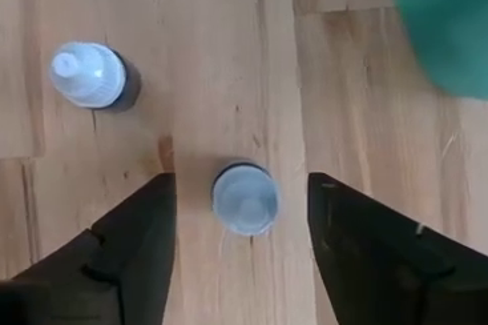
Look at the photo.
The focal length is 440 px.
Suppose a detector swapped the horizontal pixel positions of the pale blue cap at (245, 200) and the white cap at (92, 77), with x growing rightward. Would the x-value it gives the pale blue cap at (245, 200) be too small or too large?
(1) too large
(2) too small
2
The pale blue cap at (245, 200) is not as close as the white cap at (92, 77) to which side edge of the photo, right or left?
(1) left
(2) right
1
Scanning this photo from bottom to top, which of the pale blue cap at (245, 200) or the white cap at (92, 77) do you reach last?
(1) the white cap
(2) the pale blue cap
1
